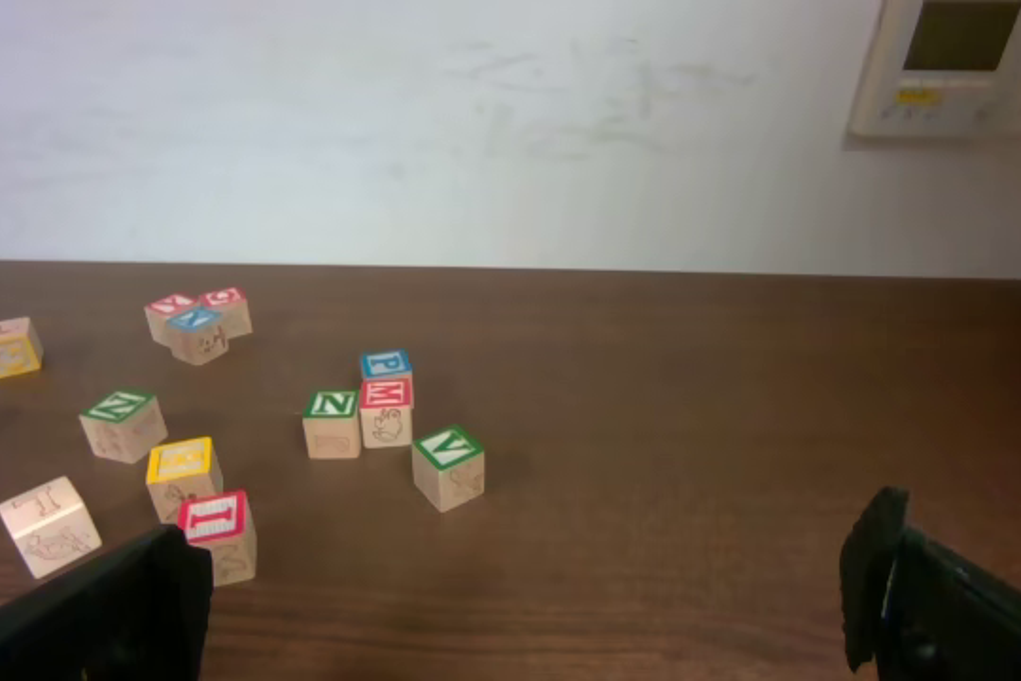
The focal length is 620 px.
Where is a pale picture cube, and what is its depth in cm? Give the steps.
Pixel: (123, 422)
Endpoints: (112, 395), (139, 459)
Size in the image = sqrt((139 - 112)^2 + (459 - 395)^2) = 69 px
Real size ≈ 4.2 cm
Distance from the camera = focal length * real size / size in the image = 620 * 4.2 / 69 = 37.7 cm
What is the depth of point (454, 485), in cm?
33.0
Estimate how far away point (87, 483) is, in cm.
34.8
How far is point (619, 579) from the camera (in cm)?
29.8
